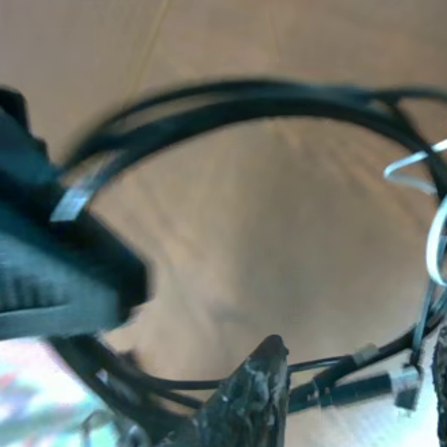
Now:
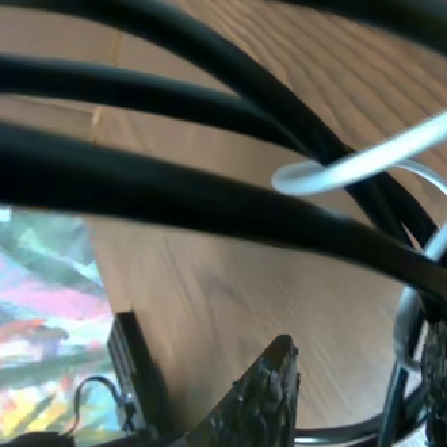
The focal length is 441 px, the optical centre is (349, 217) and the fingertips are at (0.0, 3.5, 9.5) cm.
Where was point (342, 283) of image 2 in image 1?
[351, 302]
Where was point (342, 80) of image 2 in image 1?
[347, 145]
